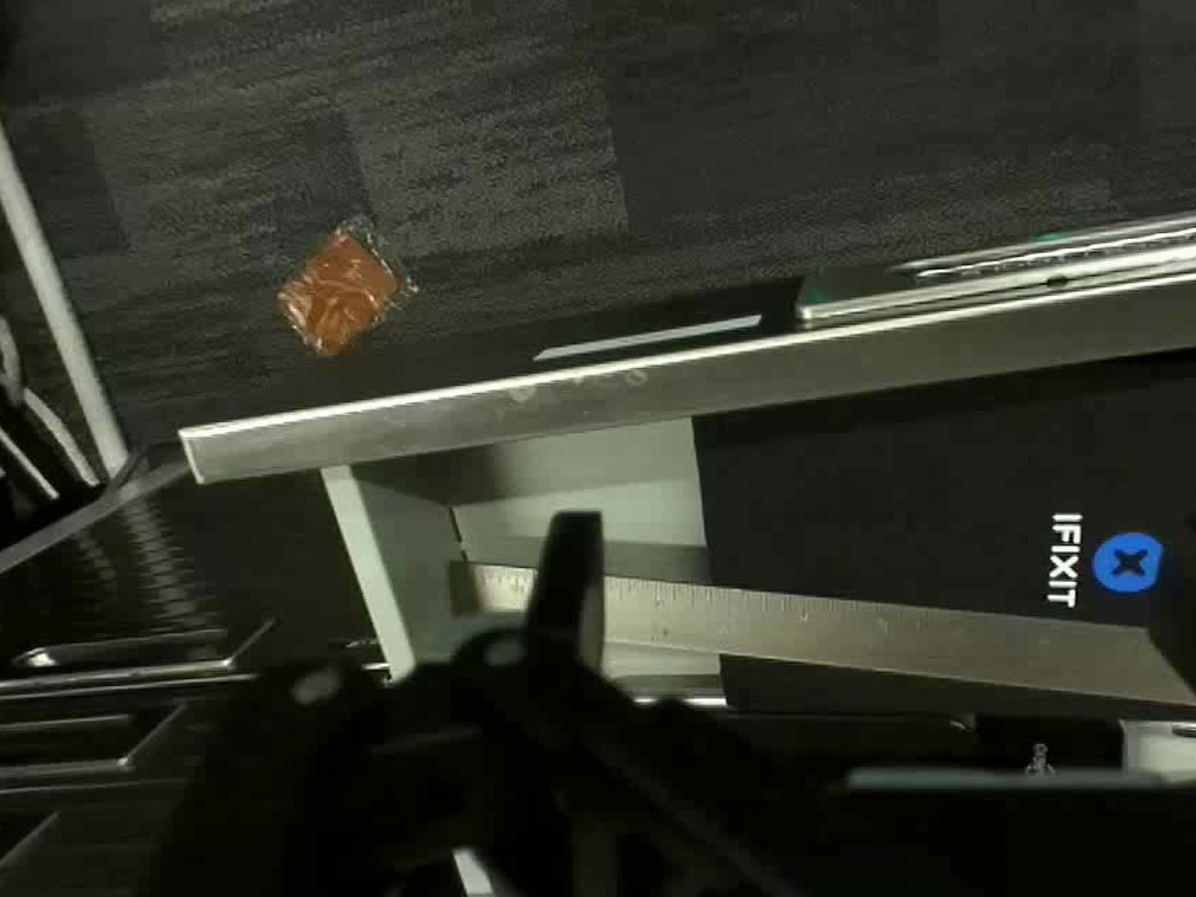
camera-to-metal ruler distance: 335 mm
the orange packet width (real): 105 mm
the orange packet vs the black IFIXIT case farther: the orange packet
